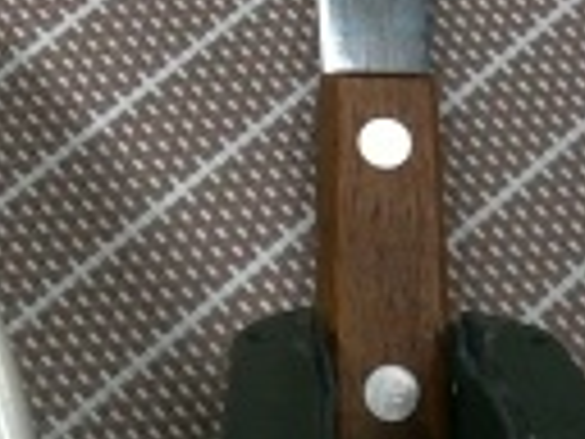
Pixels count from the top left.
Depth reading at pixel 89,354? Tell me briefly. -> That's 11.2 centimeters.
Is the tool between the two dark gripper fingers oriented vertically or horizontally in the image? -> The tool is oriented vertically in the image.
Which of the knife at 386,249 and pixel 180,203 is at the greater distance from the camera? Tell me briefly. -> Pixel 180,203, I'd say.
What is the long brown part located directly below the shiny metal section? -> A wooden handle
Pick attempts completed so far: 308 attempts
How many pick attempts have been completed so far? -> 308 attempts
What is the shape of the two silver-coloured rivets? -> The rivets are round.
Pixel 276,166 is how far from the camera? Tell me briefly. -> I'd estimate 12.0 centimeters.
